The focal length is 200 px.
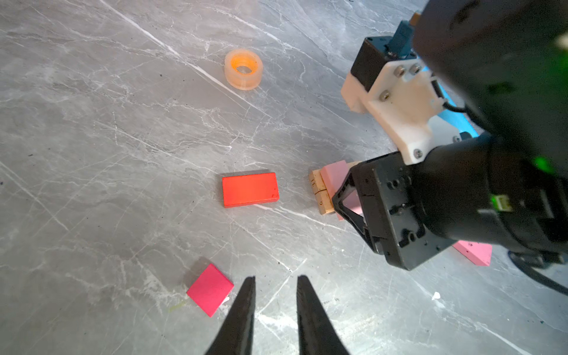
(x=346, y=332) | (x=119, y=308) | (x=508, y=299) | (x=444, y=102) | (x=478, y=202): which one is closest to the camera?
(x=478, y=202)

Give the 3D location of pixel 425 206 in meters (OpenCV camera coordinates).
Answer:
(0.092, 0.019, 0.123)

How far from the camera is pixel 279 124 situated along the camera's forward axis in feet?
0.89

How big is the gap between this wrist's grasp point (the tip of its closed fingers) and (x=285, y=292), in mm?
130

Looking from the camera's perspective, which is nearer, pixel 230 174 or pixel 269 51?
pixel 230 174

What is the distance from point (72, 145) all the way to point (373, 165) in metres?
0.29

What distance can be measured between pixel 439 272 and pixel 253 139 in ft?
0.93

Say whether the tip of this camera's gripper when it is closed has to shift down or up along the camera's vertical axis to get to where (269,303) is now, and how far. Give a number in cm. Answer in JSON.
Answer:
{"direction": "down", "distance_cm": 7.1}

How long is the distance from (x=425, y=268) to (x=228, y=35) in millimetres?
408

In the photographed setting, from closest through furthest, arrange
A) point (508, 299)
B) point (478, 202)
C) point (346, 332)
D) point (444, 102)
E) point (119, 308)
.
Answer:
point (478, 202) < point (444, 102) < point (119, 308) < point (346, 332) < point (508, 299)

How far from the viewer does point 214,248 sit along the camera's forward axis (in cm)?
20.5

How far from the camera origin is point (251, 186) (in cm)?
21.9

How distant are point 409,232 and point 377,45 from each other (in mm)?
123

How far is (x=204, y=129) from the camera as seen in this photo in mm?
246

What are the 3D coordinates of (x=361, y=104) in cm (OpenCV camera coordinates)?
(7.1, -5.4, 16.5)

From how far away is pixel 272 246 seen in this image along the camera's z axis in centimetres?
21.8

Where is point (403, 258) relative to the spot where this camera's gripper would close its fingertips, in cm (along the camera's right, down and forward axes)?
(7.7, -0.3, 2.6)

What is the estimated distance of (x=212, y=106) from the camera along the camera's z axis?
0.849 ft

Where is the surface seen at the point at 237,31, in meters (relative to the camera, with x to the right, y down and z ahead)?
(-0.062, -0.208, 0.311)

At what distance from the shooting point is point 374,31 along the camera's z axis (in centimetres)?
39.1

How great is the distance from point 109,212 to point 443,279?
0.39m

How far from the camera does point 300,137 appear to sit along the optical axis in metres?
0.27

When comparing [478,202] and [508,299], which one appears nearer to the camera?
[478,202]

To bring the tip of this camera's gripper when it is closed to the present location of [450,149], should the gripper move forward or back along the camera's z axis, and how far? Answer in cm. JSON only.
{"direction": "forward", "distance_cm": 2.4}

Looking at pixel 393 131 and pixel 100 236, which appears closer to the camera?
pixel 393 131

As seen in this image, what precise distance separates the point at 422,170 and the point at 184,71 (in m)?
0.29

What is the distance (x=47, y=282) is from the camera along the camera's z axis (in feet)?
0.56
